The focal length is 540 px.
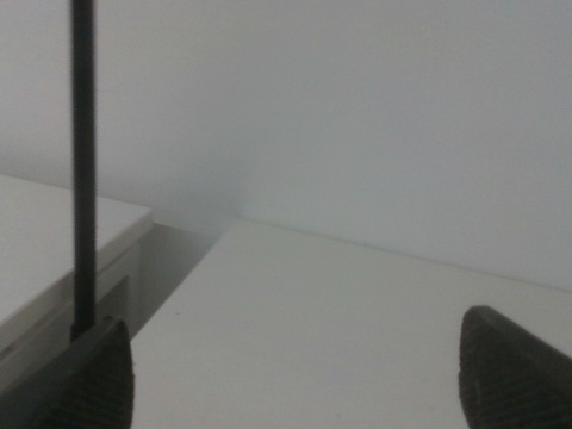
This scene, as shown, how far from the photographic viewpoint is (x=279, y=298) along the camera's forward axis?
0.540 m

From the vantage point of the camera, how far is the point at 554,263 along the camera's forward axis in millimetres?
638

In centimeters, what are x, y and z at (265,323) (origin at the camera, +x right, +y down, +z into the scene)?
(-1.9, 10.0, 49.5)

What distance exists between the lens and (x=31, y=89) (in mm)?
706

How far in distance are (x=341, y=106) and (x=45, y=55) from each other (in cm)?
37.8

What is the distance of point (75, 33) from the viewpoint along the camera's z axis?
427 millimetres

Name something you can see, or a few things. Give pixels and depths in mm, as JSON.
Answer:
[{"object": "pale wall", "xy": [402, 107], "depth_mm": 615}, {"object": "thin black rod", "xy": [82, 167], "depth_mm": 460}]

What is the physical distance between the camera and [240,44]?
0.631m

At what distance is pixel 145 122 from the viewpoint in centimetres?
69.4

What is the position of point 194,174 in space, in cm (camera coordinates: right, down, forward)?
(-11.9, -5.2, 70.5)

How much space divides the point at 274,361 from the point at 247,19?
1.273 feet

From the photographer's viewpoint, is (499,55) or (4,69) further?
(4,69)

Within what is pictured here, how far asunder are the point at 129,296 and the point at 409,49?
455mm

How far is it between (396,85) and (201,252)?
33.9 centimetres

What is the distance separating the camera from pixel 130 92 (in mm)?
685

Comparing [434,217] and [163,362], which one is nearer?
[163,362]

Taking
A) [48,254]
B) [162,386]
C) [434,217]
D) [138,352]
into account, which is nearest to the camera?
[162,386]

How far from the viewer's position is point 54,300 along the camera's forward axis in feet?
1.641
